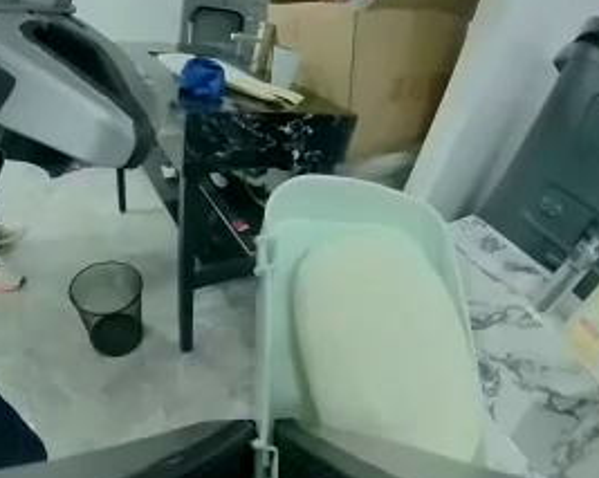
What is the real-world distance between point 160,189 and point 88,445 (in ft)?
3.194

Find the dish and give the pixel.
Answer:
(364, 324)

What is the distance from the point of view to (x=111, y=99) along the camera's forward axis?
0.123 metres

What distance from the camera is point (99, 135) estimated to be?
0.118 m

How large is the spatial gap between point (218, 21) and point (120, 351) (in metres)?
2.872

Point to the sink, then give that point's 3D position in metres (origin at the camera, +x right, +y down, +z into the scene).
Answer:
(544, 337), at (0.437, 0.170, 0.524)

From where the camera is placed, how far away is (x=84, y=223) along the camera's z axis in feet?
5.094

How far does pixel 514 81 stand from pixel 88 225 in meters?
1.897

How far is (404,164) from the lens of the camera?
130.9 cm

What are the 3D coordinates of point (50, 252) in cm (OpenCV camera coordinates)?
(-115.8, 5.3, 135.1)

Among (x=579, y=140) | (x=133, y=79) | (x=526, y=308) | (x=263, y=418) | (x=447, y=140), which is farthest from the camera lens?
(x=447, y=140)

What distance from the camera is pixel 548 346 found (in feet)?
1.702

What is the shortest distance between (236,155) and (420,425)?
0.749 m

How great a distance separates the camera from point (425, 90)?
3.490 ft

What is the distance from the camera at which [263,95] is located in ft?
2.724

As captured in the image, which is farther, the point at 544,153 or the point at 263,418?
the point at 544,153

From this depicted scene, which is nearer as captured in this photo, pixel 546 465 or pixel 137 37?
pixel 546 465

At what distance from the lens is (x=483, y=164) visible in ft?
3.769

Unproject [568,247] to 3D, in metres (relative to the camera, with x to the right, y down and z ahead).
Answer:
(0.713, 0.017, 0.779)
